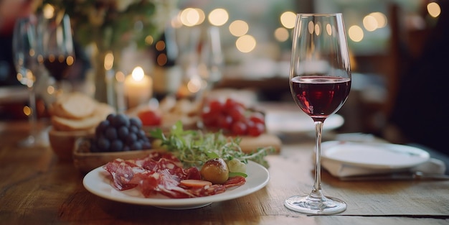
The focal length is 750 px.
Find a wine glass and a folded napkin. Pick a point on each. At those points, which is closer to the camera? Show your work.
Wine glass: pixel (318, 90), depth ≈ 85.7 cm
Folded napkin: pixel (366, 171), depth ≈ 99.8 cm
Comparison: 85.7 < 99.8
Closer to the camera: wine glass
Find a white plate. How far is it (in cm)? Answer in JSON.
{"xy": [135, 197], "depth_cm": 83.3}
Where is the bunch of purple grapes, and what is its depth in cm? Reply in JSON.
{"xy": [120, 134], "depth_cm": 103.9}
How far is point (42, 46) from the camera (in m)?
1.256
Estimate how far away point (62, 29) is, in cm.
126.7
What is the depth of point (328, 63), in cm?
85.7
